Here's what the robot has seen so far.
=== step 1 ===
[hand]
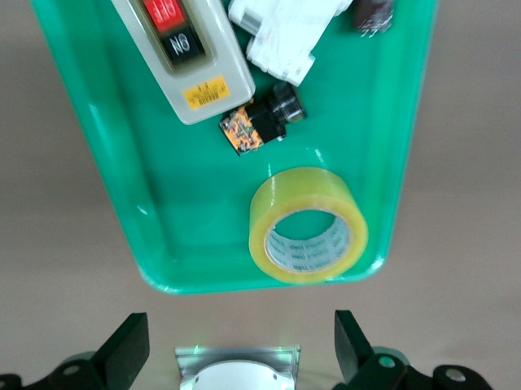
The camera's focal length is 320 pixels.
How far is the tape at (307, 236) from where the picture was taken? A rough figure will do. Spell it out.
three hundred fifty-four millimetres
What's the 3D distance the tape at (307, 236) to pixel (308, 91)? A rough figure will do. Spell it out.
one hundred sixty-one millimetres
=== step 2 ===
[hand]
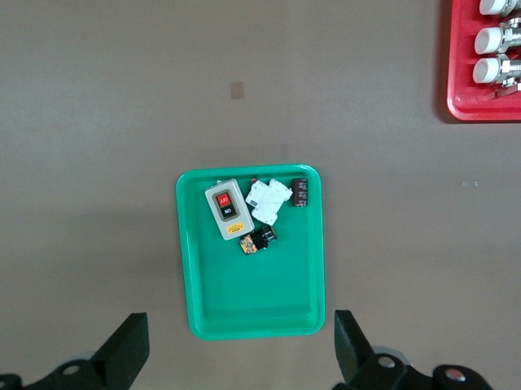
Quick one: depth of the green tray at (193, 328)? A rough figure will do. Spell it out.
six hundred five millimetres
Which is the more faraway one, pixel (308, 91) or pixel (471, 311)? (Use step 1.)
pixel (471, 311)
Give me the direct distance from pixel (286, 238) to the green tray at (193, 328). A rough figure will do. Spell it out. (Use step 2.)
two hundred forty-seven millimetres
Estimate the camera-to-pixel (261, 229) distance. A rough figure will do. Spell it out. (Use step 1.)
two hundred eighty-three millimetres
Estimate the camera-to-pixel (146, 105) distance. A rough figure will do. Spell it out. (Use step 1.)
two hundred sixty-five millimetres
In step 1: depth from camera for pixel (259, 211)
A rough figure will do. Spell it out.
two hundred eighty-six millimetres
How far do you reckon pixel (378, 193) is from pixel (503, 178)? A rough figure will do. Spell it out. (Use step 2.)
two hundred thirty-nine millimetres
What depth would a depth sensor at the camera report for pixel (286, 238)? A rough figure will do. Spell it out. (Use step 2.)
six hundred seven millimetres
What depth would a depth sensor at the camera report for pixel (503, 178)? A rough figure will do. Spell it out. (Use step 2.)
five hundred ninety-five millimetres
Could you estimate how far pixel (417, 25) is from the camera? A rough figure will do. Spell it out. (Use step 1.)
two hundred seventeen millimetres
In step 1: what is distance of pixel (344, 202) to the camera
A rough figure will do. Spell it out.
two hundred seventy-four millimetres
